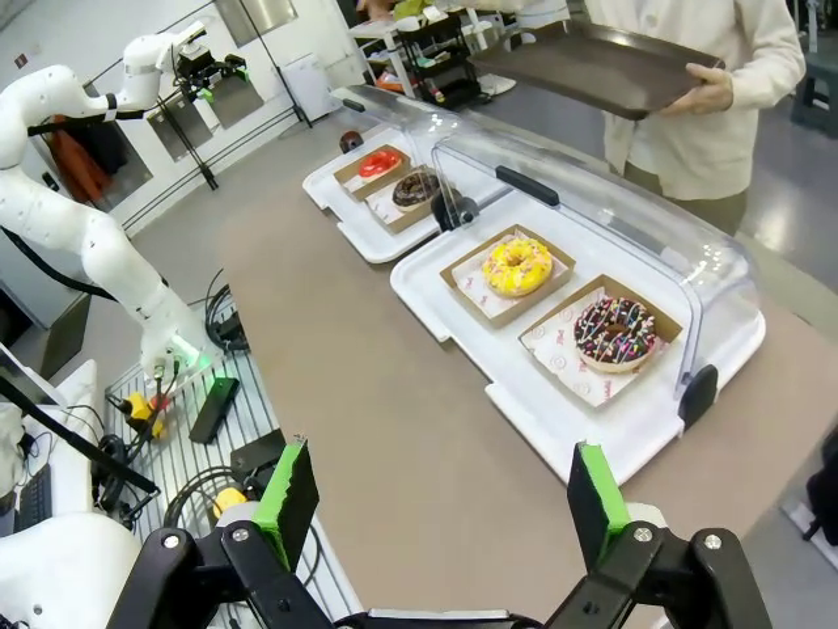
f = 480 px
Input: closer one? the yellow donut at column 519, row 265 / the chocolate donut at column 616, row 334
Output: The chocolate donut is closest.
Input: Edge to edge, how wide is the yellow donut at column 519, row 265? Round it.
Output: The yellow donut at column 519, row 265: about 0.09 metres.
